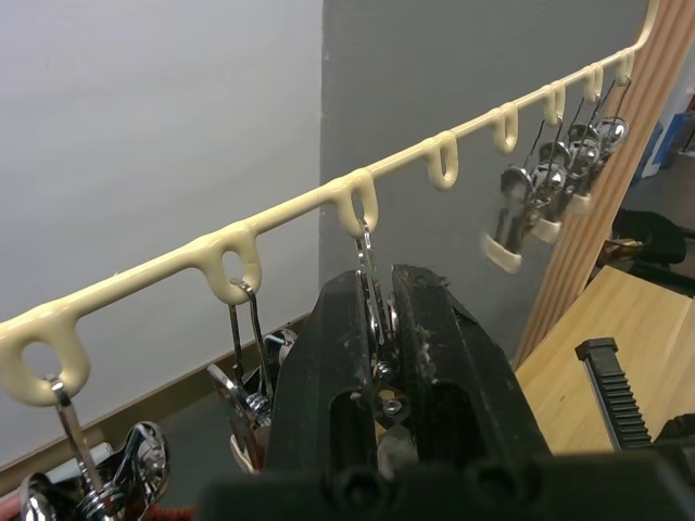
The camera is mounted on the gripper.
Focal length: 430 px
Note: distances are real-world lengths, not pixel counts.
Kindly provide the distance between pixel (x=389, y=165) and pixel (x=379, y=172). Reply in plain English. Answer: Pixel (x=389, y=165) and pixel (x=379, y=172) are 0.006 m apart.
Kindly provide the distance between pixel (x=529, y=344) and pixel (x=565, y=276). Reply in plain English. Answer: From pixel (x=529, y=344) to pixel (x=565, y=276) it is 0.115 m.
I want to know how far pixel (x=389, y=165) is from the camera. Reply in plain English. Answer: From the lens, pixel (x=389, y=165) is about 0.127 m away.
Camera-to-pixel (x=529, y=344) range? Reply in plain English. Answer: Pixel (x=529, y=344) lies at roughly 0.562 m from the camera.
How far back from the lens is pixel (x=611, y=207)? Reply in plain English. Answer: Pixel (x=611, y=207) has a depth from the camera of 0.442 m.
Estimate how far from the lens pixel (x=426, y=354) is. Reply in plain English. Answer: The picture puts pixel (x=426, y=354) at a depth of 0.068 m.
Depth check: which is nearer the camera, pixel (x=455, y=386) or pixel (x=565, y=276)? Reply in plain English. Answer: Of pixel (x=565, y=276) and pixel (x=455, y=386), the one nearer the lens is pixel (x=455, y=386).
